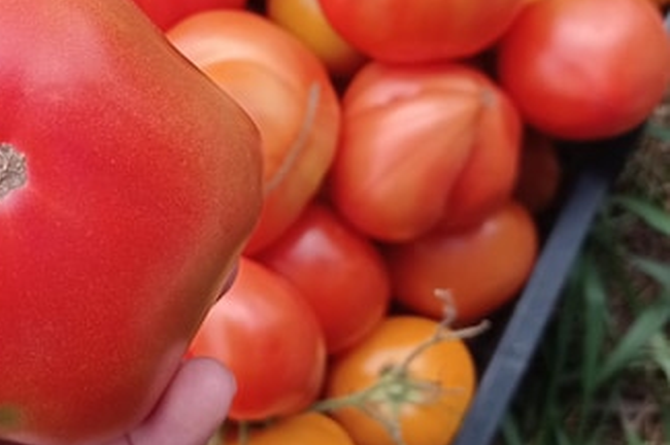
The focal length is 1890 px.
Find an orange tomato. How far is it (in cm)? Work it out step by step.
Pixel: (269, 104)
Edges: (231, 9), (308, 200)
Size in the image = √((308 - 231)² + (200 - 9)²) = 206 px
Physical size ≈ 6.7 cm
Distance from the camera = focal length × physical size / size in the image = 1890 × 6.7 / 206 = 61.5 cm
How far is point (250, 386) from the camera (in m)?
0.594
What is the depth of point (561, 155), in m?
0.720
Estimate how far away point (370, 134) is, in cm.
62.9
